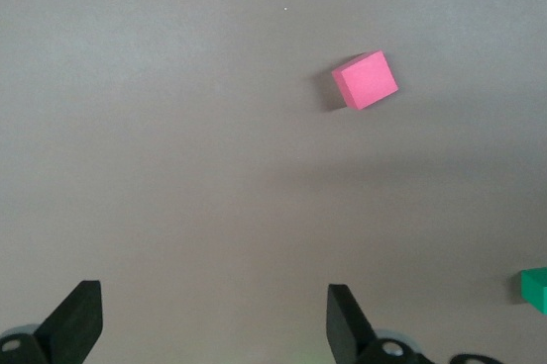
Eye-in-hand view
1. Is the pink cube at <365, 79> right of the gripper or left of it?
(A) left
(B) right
B
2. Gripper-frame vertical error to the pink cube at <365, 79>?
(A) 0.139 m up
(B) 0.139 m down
A
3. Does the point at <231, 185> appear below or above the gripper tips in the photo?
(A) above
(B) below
A
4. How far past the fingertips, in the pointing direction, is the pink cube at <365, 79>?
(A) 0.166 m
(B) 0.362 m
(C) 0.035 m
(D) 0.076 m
B
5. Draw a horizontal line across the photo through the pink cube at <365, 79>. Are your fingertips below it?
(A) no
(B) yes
B
